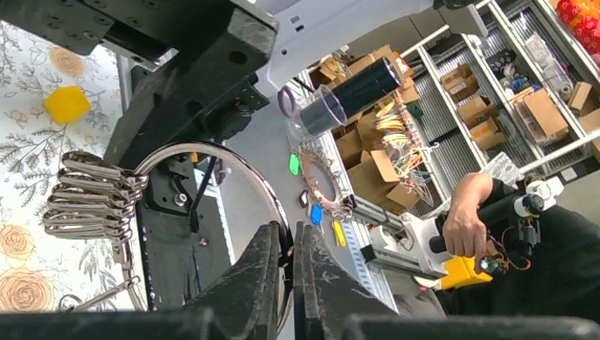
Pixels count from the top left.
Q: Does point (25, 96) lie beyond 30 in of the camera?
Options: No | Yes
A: No
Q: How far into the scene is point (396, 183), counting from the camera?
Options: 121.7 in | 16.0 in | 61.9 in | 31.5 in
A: 121.7 in
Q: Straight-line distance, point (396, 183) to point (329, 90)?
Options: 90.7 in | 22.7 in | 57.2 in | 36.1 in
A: 90.7 in
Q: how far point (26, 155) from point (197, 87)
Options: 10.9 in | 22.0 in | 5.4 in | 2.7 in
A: 10.9 in
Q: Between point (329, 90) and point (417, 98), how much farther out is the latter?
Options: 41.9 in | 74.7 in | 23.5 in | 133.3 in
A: 133.3 in
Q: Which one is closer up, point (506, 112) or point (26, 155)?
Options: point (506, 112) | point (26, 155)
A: point (26, 155)
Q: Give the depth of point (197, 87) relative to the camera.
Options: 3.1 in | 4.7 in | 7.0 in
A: 7.0 in
